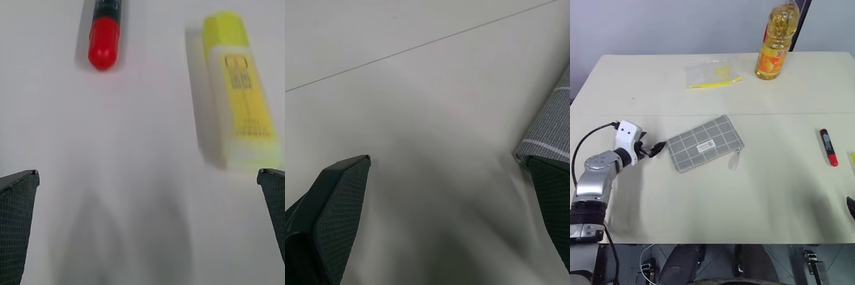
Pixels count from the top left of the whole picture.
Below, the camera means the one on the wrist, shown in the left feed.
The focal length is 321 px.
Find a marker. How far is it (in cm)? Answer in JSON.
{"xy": [107, 14], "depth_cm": 20.1}
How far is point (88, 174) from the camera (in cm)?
15.8
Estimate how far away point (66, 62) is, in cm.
20.4
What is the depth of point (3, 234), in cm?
7.4
